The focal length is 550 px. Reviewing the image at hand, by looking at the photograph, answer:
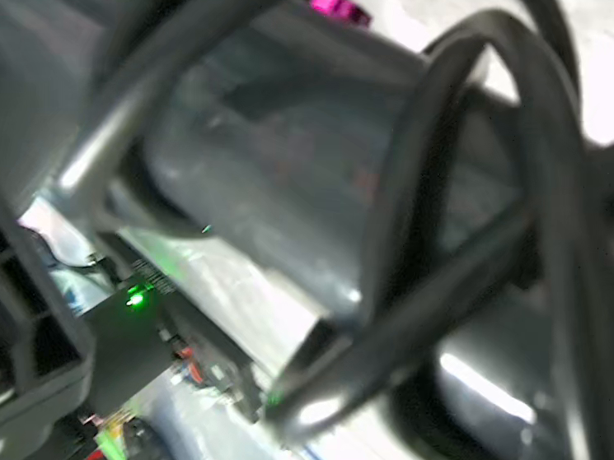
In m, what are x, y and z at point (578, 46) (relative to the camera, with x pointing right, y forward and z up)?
(0.051, 0.095, 0.032)

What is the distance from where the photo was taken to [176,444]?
32.29 inches

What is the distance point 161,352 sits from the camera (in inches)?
18.65

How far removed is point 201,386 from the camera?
1.630ft

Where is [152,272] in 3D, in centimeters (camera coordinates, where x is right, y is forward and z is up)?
(-9.8, 45.4, -2.3)

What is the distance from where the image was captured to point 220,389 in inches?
18.43

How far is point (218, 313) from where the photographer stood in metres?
0.40

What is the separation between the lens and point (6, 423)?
0.514 feet

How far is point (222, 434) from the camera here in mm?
569

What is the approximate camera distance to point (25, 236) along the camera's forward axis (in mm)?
141

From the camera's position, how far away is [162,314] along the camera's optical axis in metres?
0.45
